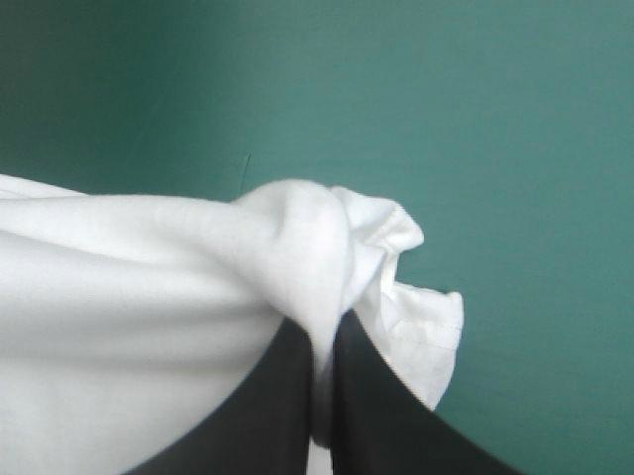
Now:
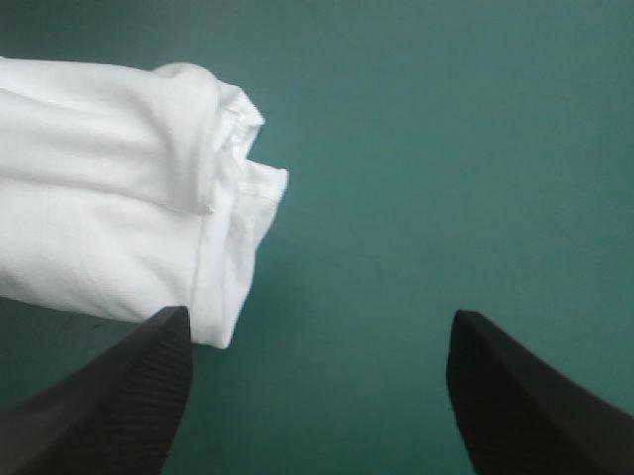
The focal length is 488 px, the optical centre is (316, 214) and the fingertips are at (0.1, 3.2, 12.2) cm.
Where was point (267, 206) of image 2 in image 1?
[443, 359]
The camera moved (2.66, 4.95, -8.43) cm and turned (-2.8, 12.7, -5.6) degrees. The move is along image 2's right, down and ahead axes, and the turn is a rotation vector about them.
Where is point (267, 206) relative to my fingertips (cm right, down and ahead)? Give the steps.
In image 1: (443, 359)
Lens distortion: small
Corrected for the turn = (443, 359) rotated by (2.8, -12.7, 5.6) degrees = (318, 336)
Shift in y = 336 - 206 = 130 px
Pixels from centre = 336 - 214 = 122 px
Depth = (focal length × move down - pixels from centre × move ahead) / shift = (488 × 4.95 - 122 × (-8.43)) / 130 = (2415.6 - (-1028.46)) / 130 = 3444.06 / 130 = 26.5 cm
Right of the camera = (x - centre x) × depth / focal length = (267 - 316) × 26.5 / 488 = -2.7 cm
Down from the camera = (y - centre y) × depth / focal length = (206 - 214) × 26.5 / 488 = -0.4 cm
Offset = (right, down, depth) - fingertips = (-2.7, -0.4, 26.5) - (0.1, 3.2, 12.2) = (-2.8, -3.6, 14.3) cm
If I closed now, would that point be between the fingertips? no
